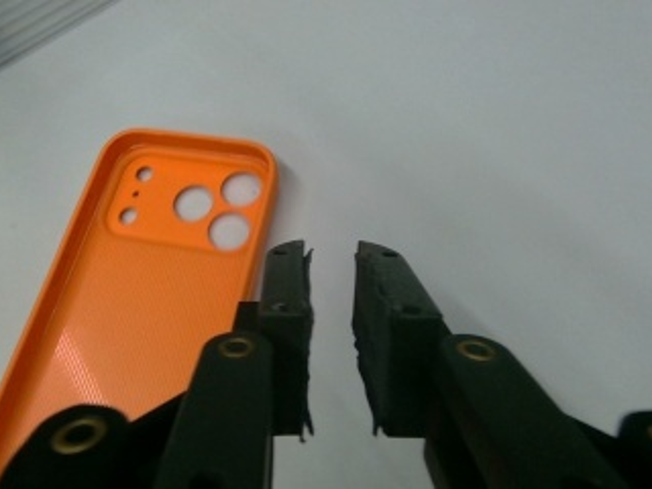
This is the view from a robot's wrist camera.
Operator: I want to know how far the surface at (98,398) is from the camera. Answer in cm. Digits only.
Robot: 15
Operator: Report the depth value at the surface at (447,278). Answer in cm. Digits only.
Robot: 17
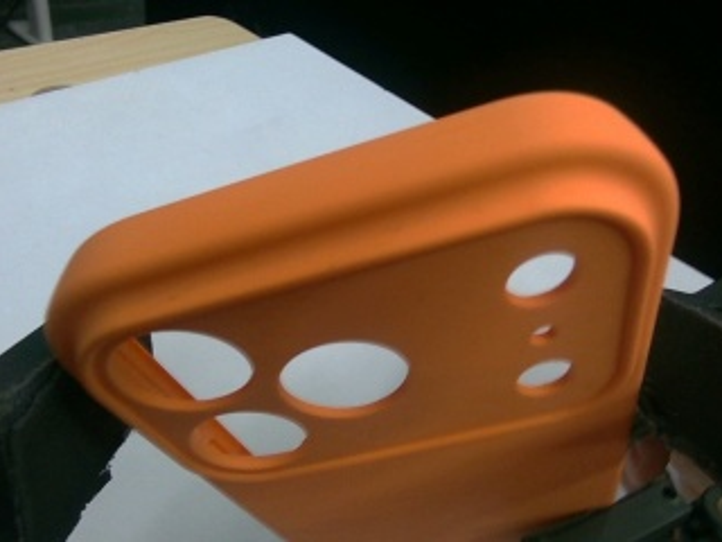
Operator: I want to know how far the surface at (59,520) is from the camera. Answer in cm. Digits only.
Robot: 7
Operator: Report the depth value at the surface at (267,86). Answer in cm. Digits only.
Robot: 42
